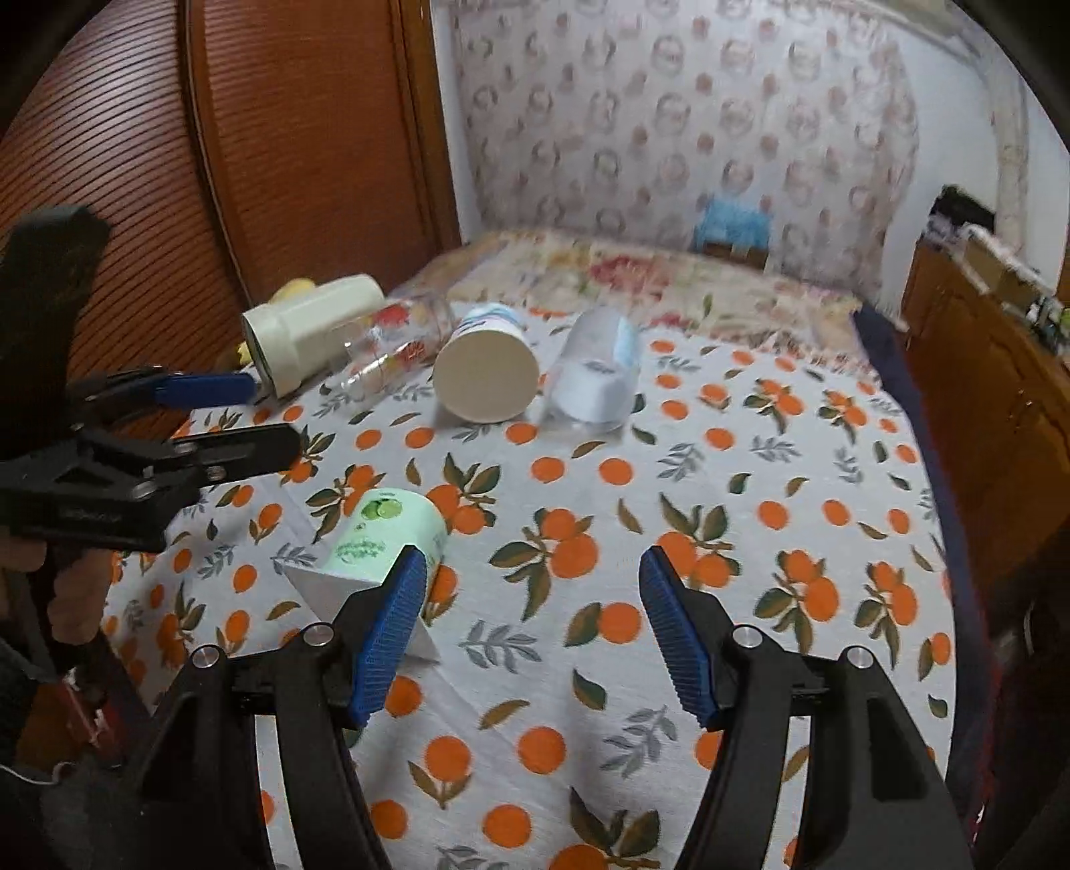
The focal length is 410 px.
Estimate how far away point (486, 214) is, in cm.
211.5
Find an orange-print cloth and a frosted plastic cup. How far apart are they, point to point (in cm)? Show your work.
Orange-print cloth: pixel (548, 744), depth ≈ 14.3 cm
Frosted plastic cup: pixel (592, 379), depth ≈ 25.6 cm
Gap in the image plane ≈ 17.3 cm
Depth gap = 25.6 − 14.3 = 11.3 cm
Distance = √(gap in the image plane² + depth gap²) = √(17.3² + 11.3²) = 20.7 cm
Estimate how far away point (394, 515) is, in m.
0.179
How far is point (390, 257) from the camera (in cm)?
115.1
